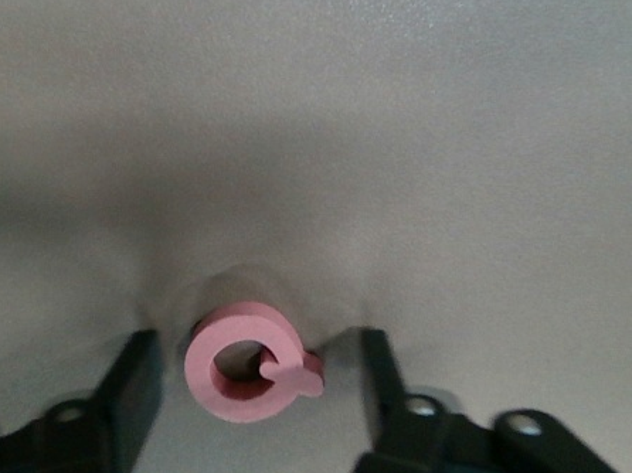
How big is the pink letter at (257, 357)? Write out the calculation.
True span ≈ 3.4 cm
Endpoints: (189, 388), (300, 338)
Span in the image = √((300 - 189)² + (388 - 338)²) = 122 px
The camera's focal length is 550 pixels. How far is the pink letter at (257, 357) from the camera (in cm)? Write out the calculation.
Depth = focal length × true span / span in the image = 550 × 3.4 / 122 = 15.3 cm
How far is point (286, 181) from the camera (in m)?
0.15
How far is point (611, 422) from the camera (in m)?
0.17
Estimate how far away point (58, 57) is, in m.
0.14
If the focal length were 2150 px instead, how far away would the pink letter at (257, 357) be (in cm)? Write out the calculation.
Depth = focal length × true span / span in the image = 2150 × 3.4 / 122 = 59.9 cm
